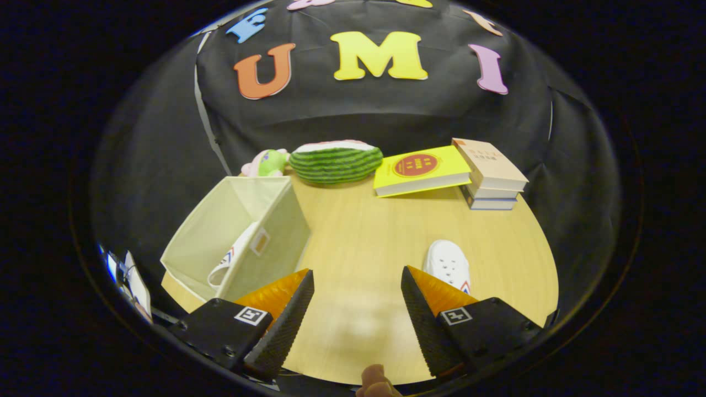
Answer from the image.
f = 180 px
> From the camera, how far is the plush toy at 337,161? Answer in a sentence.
The plush toy at 337,161 is at a depth of 478mm.
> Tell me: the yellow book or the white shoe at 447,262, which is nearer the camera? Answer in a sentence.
Comparing the yellow book and the white shoe at 447,262, the smaller distance from the camera belongs to the white shoe.
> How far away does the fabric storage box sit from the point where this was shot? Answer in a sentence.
From where the picture was taken, the fabric storage box is about 378mm away.
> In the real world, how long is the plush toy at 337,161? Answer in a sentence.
At its longest, the plush toy at 337,161 measures roughly 282mm.
